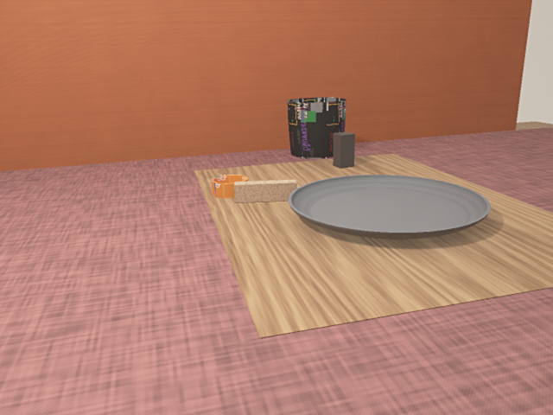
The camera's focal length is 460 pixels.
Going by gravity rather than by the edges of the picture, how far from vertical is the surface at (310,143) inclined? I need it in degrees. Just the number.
4
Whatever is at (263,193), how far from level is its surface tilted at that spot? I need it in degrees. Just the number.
90
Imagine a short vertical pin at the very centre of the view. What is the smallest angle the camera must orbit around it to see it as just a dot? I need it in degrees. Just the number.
72
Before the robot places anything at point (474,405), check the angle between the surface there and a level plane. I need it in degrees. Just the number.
0
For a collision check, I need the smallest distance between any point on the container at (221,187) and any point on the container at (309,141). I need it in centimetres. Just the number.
20
